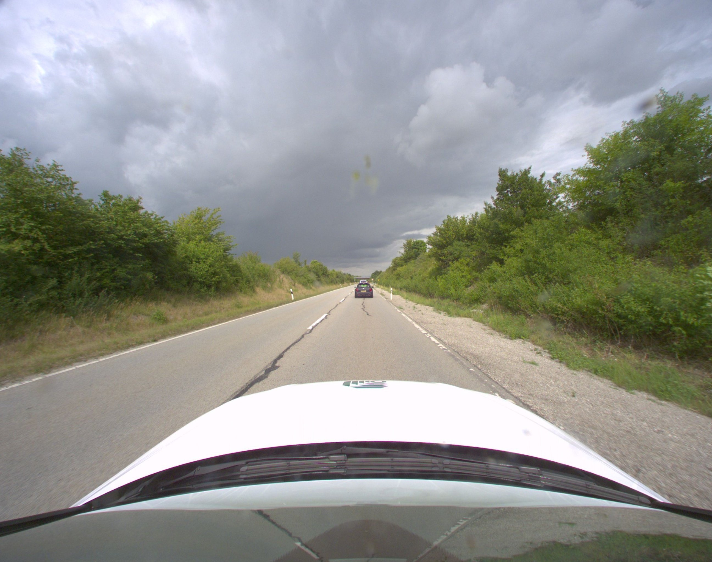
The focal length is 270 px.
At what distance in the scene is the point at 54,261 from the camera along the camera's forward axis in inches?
347

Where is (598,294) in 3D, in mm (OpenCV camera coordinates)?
(5477, 346, 6142)

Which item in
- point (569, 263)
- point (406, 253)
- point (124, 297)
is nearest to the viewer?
point (569, 263)

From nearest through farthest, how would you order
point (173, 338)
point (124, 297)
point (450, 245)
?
1. point (173, 338)
2. point (124, 297)
3. point (450, 245)

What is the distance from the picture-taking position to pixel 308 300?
22.8 meters

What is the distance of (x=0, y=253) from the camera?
727 centimetres

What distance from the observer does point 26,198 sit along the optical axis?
8189 mm

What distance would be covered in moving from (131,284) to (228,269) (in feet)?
39.3

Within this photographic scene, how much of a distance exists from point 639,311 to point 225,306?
1883 centimetres

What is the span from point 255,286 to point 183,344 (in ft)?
61.5

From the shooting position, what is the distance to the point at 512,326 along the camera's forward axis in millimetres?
8923

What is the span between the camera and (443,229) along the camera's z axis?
931 inches

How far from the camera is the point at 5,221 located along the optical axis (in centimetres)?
782

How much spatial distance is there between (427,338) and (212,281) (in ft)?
51.8

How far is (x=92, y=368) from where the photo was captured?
4950 mm

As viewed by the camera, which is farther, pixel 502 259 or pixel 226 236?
pixel 226 236

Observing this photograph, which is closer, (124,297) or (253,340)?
(253,340)

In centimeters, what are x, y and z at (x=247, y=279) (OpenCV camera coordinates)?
(-1022, 2, 2401)

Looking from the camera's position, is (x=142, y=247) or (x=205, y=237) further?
(x=205, y=237)

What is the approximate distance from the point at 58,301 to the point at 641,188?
64.9 ft

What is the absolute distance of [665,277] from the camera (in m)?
5.58

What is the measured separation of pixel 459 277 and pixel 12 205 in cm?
2003

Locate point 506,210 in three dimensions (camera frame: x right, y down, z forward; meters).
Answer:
(8.22, -3.85, 15.09)
